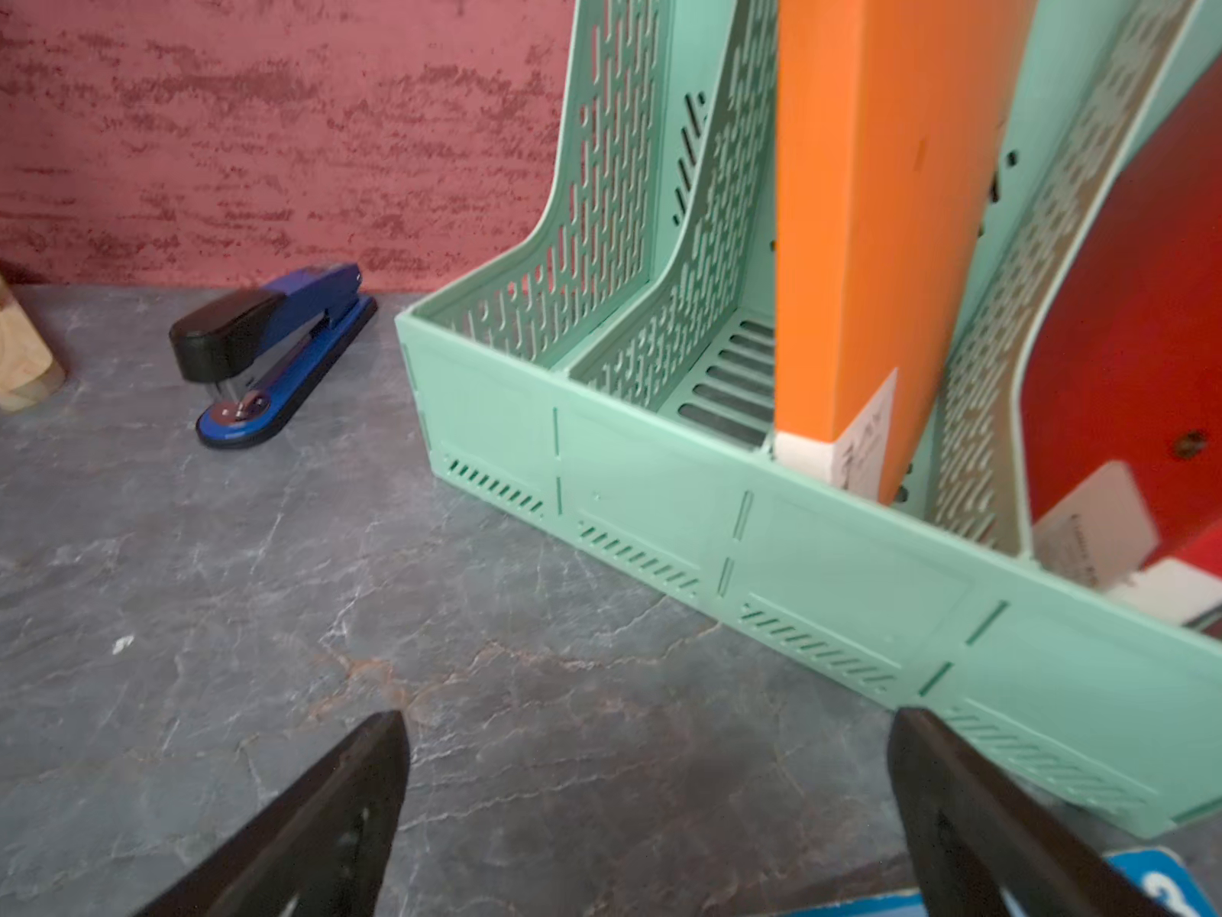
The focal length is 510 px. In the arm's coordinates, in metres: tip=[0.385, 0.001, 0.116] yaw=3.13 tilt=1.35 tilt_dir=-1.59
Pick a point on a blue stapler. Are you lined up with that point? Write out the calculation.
Blue stapler: pixel (265, 338)
Spot straight below the gripper: (629, 897)
Offset right in the picture ≈ -0.211 m
Offset up in the picture ≈ 0.215 m
Picture right, in the arm's axes = (cos(yaw), sin(yaw)) = (cos(3.13), sin(3.13)) = (-1.000, 0.012)
Picture up, in the arm's axes = (-sin(yaw), cos(yaw)) = (-0.012, -1.000)
Move = offset right × picture right + offset up × picture up = -0.211 × (-1.000, 0.012) + 0.215 × (-0.012, -1.000) = (0.208, -0.218) m
Target = tip + move = (0.385, 0.001) + (0.208, -0.218) = (0.593, -0.217) m
Length of the move = √(0.208² + (-0.218)²) = 0.301 m
Lined up (within 0.02 m)? 0.301 ≥ 0.02, so no
